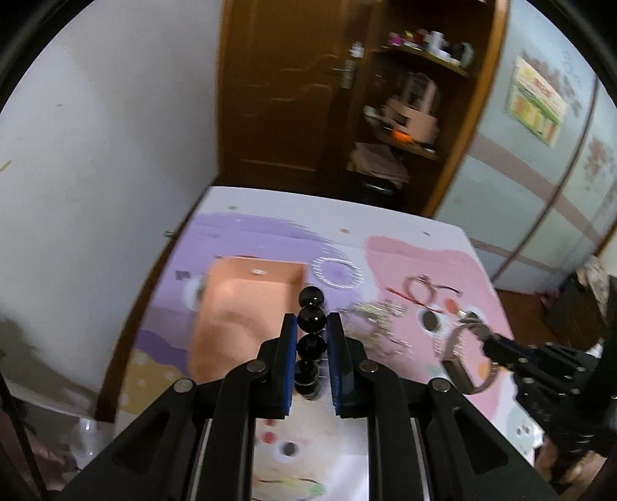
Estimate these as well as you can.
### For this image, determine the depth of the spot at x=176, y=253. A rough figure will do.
I'd say 36 cm.

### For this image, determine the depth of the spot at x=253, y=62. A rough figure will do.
I'd say 102 cm.

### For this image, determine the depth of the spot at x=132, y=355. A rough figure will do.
I'd say 24 cm.

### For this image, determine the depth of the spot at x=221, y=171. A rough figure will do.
I'd say 163 cm.

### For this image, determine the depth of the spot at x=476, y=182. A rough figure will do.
I'd say 84 cm.

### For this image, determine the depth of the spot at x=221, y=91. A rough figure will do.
I'd say 117 cm.

